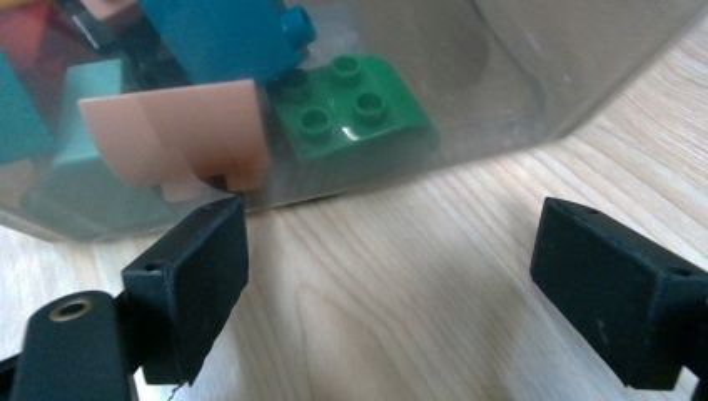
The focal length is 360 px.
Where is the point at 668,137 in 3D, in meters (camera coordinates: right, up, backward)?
(0.119, 0.023, -0.135)

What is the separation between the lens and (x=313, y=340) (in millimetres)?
96

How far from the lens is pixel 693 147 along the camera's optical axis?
133 millimetres

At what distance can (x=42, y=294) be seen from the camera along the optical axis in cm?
10.1

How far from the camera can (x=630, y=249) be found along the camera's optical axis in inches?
2.57

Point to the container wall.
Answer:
(520, 76)

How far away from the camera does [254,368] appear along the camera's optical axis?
0.305ft

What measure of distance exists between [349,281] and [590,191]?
0.087 metres

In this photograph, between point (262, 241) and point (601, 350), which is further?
point (262, 241)

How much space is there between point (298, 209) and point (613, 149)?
4.54 inches

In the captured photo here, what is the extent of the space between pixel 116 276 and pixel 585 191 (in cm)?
15.0

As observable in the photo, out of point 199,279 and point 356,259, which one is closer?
point 199,279

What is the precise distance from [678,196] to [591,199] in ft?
0.101

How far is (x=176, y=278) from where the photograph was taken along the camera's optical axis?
0.199 feet

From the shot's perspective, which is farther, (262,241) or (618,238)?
(262,241)

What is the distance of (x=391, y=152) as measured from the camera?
0.111 meters

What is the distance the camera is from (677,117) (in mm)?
140

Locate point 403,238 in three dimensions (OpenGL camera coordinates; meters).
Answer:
(0.015, -0.012, -0.110)

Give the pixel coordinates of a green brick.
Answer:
(351, 112)
